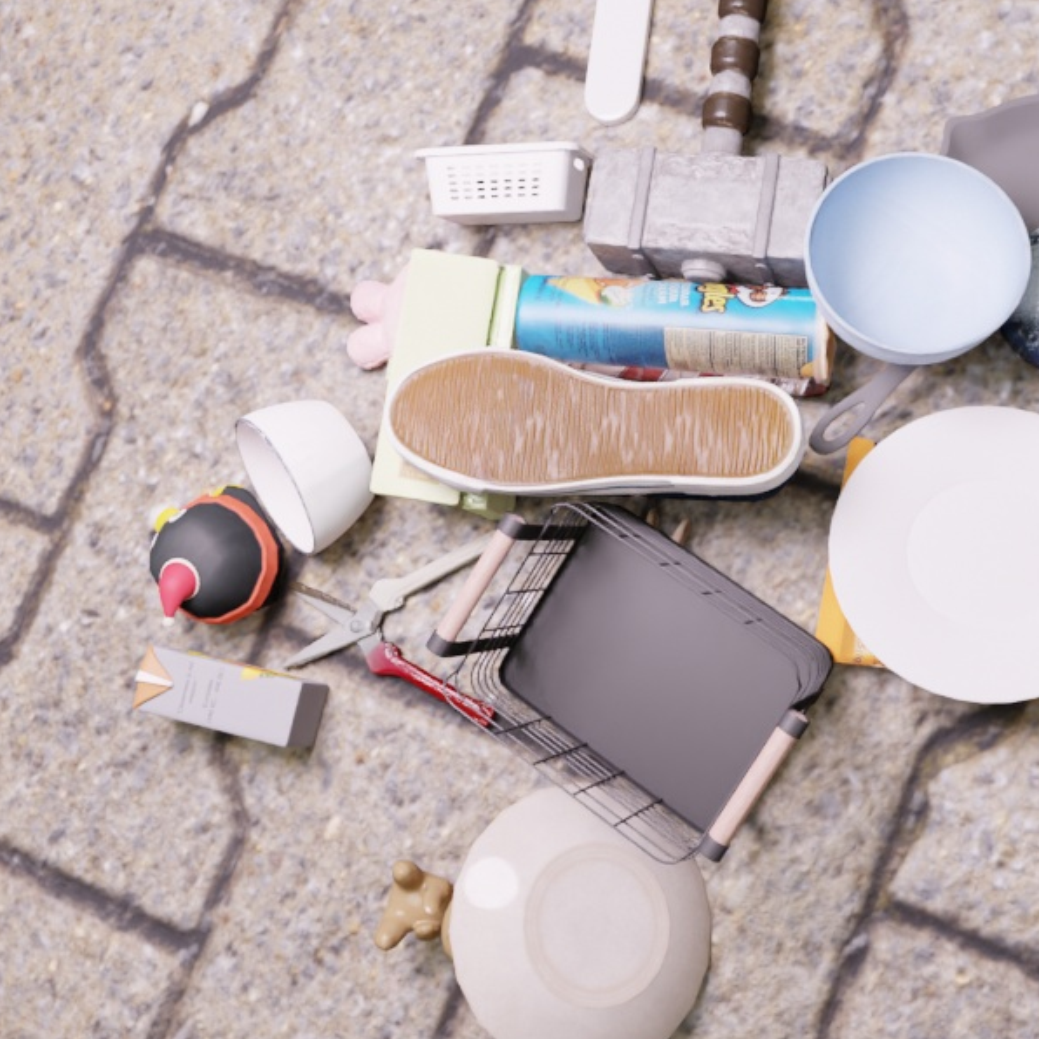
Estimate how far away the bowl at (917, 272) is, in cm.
108.8
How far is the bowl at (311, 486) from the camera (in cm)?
119.9
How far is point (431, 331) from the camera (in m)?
1.145
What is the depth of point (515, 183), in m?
1.198
